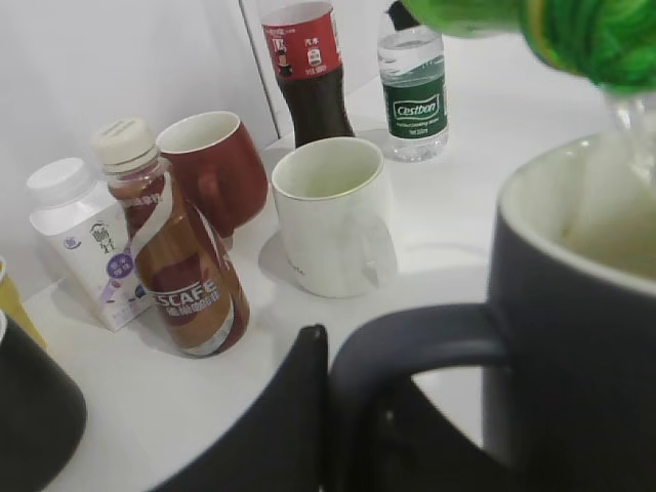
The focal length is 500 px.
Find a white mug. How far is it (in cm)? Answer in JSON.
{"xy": [333, 210], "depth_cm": 32.0}
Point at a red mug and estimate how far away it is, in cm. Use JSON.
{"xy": [214, 169], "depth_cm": 43.0}
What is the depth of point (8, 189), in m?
0.41
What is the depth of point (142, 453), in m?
0.30
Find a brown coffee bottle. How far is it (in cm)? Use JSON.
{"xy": [179, 252], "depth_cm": 29.9}
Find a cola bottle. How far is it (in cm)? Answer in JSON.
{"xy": [312, 71], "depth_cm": 42.6}
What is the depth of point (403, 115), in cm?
47.0
